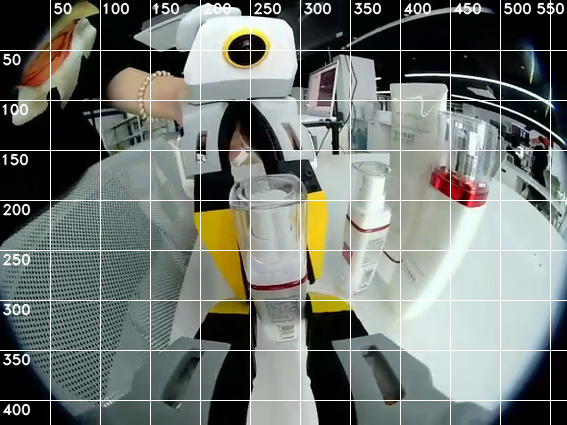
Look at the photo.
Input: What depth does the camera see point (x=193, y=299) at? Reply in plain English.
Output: The camera sees point (x=193, y=299) at a depth of 169 mm.
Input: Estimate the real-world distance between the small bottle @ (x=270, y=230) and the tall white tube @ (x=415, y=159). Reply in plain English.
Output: In the real scene, the small bottle @ (x=270, y=230) and the tall white tube @ (x=415, y=159) are separated by 119 mm, point to point.
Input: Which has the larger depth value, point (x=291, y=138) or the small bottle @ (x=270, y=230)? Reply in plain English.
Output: Of the pair point (x=291, y=138) and the small bottle @ (x=270, y=230), the one farther out is point (x=291, y=138).
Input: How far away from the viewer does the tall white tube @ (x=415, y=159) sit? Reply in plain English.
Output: The z-distance from the camera to the tall white tube @ (x=415, y=159) is 109 mm.
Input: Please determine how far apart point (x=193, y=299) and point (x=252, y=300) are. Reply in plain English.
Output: The actual distance between point (x=193, y=299) and point (x=252, y=300) is close to 113 mm.
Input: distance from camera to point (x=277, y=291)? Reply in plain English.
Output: The distance between the camera and point (x=277, y=291) comes out to 83 mm.
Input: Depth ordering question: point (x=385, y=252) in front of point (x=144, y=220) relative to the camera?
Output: Yes.
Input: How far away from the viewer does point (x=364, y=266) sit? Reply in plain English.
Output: The camera sees point (x=364, y=266) at a depth of 133 mm.
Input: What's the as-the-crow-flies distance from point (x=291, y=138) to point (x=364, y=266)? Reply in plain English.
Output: From point (x=291, y=138) to point (x=364, y=266) it is 110 mm.
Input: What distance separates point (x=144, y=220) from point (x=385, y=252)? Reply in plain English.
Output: In the real scene, point (x=144, y=220) and point (x=385, y=252) are separated by 312 mm, point to point.
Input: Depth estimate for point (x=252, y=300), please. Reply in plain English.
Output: From where the picture was taken, point (x=252, y=300) is about 98 mm away.
